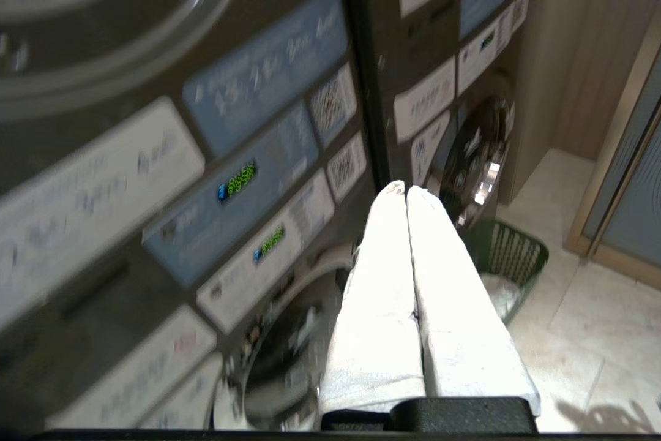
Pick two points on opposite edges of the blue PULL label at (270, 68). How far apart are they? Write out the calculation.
Actual size ≈ 9.8 cm
Opposite edges: (251, 41), (292, 99)
Apparent size = √((292 − 251)² + (99 − 41)²) = 71 px
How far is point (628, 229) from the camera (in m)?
1.38
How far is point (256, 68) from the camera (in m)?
0.51
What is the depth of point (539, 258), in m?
1.32
